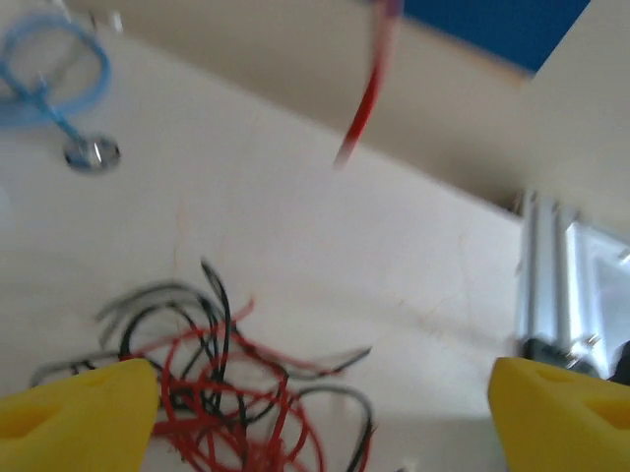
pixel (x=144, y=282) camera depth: 303 millimetres.
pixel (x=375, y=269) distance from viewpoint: 364 millimetres.
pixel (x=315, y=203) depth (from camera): 395 millimetres.
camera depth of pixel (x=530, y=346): 347 millimetres.
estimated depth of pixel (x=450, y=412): 301 millimetres.
